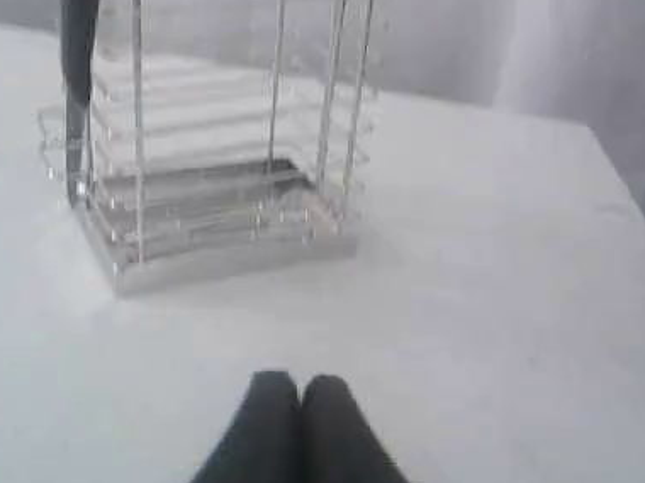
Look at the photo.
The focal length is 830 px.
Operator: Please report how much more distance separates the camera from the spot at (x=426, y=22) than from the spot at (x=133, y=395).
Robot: 42.3 centimeters
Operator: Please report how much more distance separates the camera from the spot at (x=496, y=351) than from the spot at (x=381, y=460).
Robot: 36.2 centimeters
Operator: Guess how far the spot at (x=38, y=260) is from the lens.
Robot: 47.9 centimeters
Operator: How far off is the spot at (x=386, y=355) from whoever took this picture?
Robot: 44.3 centimeters
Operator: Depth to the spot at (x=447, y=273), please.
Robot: 52.0 centimeters
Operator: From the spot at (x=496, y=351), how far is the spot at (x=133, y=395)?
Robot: 19.4 centimeters
